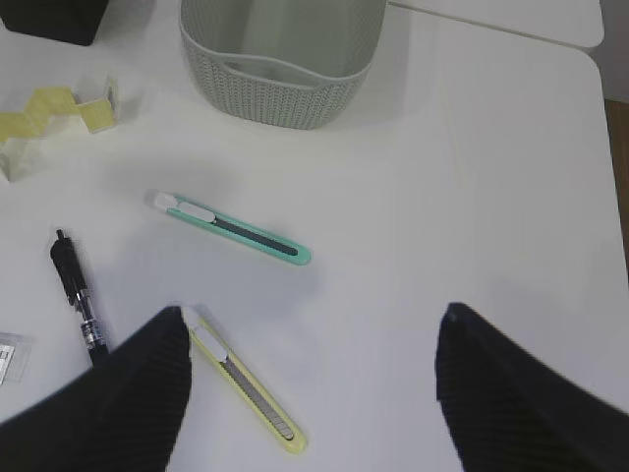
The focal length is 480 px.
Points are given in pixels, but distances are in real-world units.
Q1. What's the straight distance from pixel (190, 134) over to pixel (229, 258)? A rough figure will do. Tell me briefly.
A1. Straight-line distance, pixel (190, 134) to pixel (229, 258): 117 mm.

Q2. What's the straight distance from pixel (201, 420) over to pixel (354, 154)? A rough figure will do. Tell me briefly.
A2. Straight-line distance, pixel (201, 420) to pixel (354, 154): 247 mm.

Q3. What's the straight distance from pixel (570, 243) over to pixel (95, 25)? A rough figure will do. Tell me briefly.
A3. Straight-line distance, pixel (570, 243) to pixel (95, 25): 466 mm.

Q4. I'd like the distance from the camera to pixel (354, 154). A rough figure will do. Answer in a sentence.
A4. The camera sees pixel (354, 154) at a depth of 434 mm.

